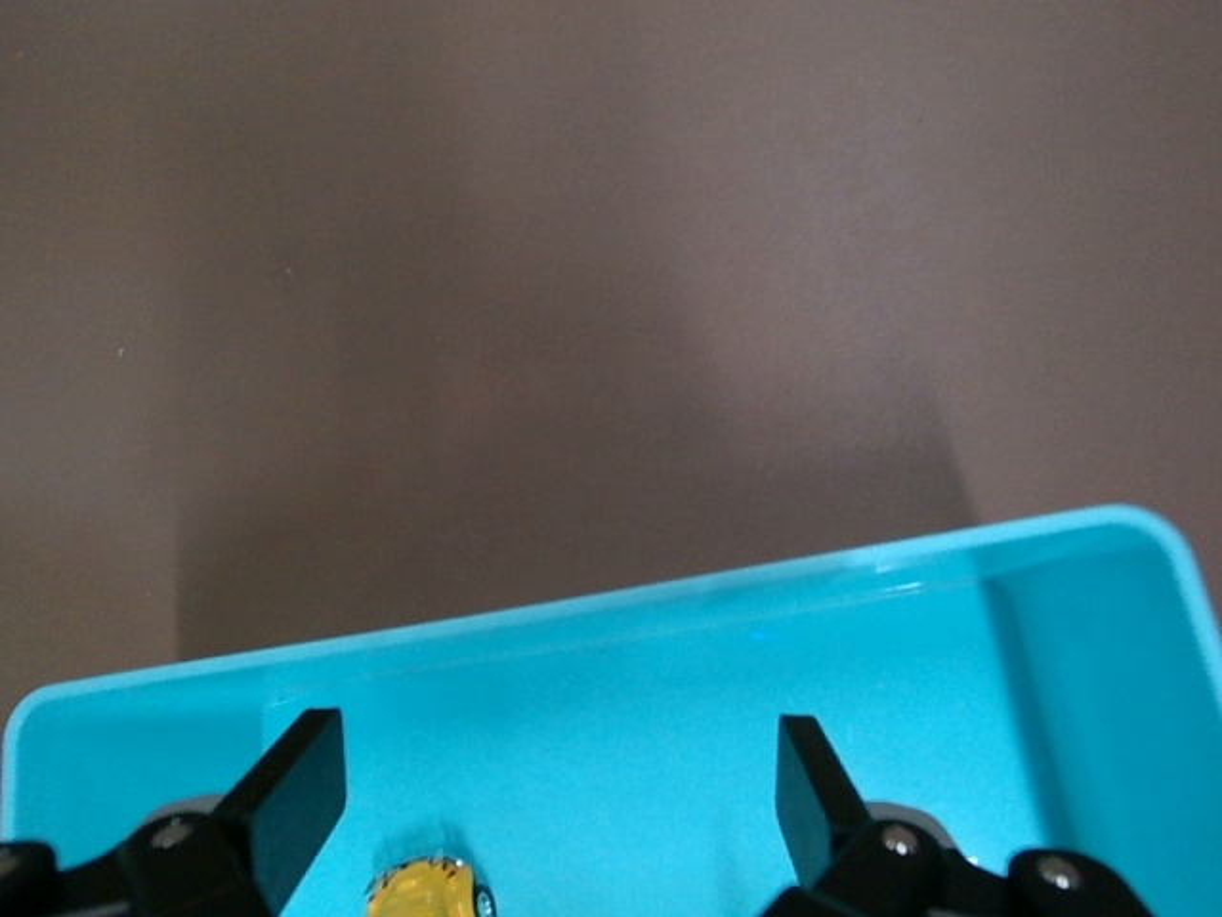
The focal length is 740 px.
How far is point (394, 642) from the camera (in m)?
0.20
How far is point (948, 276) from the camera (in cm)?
28.7
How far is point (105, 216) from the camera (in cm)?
38.5
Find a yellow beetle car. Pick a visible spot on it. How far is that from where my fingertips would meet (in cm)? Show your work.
Where the fingertips would meet: pixel (566, 730), depth ≈ 16.4 cm
Yellow beetle car: pixel (434, 887), depth ≈ 26.2 cm
Forward = object depth - fingertip depth = 26.2 - 16.4 = 9.8 cm
Right of the fingertips ≈ -5.4 cm
Down from the fingertips ≈ 9.2 cm
Straight-line distance = √(forward² + right² + down²) = √(9.8² + (-5.4)² + 9.2²) = 14.5 cm
